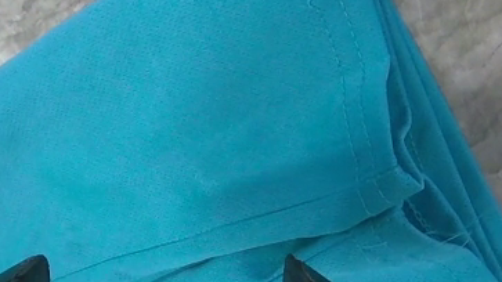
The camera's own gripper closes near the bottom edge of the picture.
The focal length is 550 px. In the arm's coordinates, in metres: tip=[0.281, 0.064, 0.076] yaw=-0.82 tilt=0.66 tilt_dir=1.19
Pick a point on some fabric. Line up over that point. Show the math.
Fabric: pixel (237, 114)
Where the gripper would land: (218, 211)
Offset right in the picture ≈ 0.005 m
Offset up in the picture ≈ 0.036 m
Picture right, in the arm's axes = (cos(yaw), sin(yaw)) = (cos(-0.82), sin(-0.82)) = (0.682, -0.731)
Picture up, in the arm's axes = (-sin(yaw), cos(yaw)) = (0.731, 0.682)
Move = offset right × picture right + offset up × picture up = 0.005 × (0.682, -0.731) + 0.036 × (0.731, 0.682) = (0.030, 0.021) m
Target = tip + move = (0.281, 0.064) + (0.030, 0.021) = (0.311, 0.085) m
Distance to move = √(0.030² + 0.021²) = 0.037 m
Lined up before the move (within 0.02 m)? 0.037 ≥ 0.02, so no
